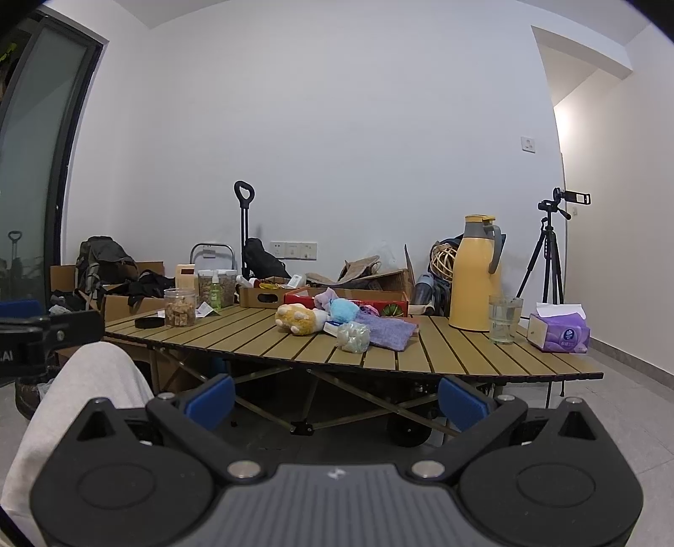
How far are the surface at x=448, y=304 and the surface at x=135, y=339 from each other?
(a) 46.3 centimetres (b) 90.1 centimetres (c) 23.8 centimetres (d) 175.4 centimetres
(b)
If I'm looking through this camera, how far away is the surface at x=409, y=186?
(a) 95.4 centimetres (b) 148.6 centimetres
(b)
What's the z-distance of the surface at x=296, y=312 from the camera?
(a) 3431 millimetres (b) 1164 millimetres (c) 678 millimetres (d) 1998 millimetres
(c)
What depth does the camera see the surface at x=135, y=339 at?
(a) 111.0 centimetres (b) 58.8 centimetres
(b)
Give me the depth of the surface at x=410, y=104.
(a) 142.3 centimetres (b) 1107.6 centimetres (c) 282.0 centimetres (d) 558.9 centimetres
(a)
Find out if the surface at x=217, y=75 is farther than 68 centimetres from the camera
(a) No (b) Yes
(b)
